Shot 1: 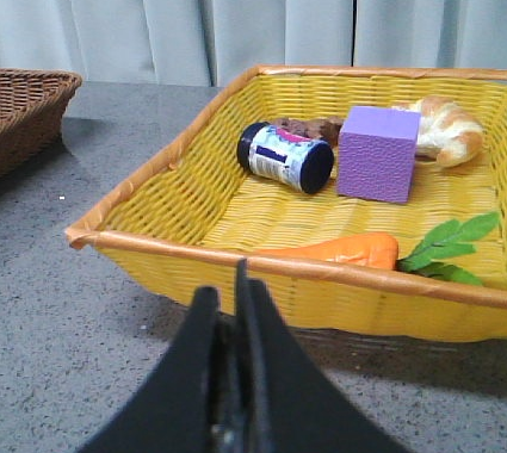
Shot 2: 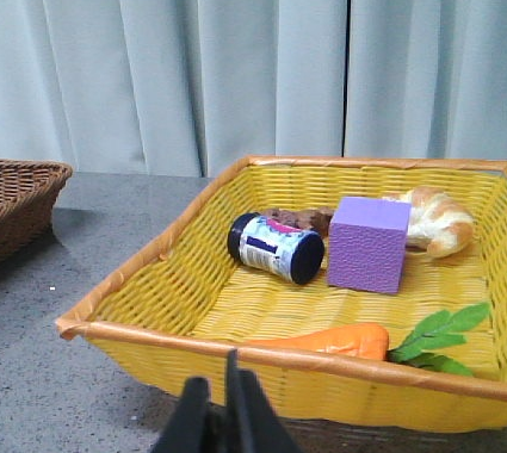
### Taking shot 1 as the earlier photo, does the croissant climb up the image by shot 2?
no

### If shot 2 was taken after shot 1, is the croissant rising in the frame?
no

